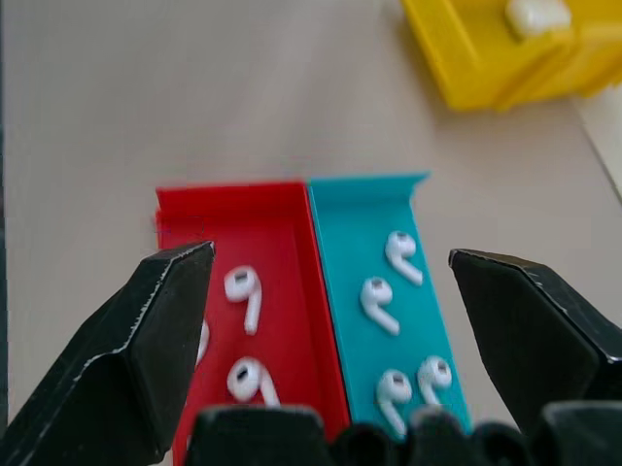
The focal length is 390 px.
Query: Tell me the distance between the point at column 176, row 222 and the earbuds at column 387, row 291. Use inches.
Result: 4.6in
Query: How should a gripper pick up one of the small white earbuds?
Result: Grip it gently by the stem, using light force so the plastic isn't crushed or scratched.
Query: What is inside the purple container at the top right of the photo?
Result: The container at the top right is yellow, not purple, and a blurry white object is in it.
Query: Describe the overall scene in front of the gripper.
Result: A pale, flat surface holds several brightly coloured plastic containers, two of them side by side and another near the upper right corner. Small white items with stems lie spread out in the side-by-side pair. Dark gripper parts frame the lower part of the view.
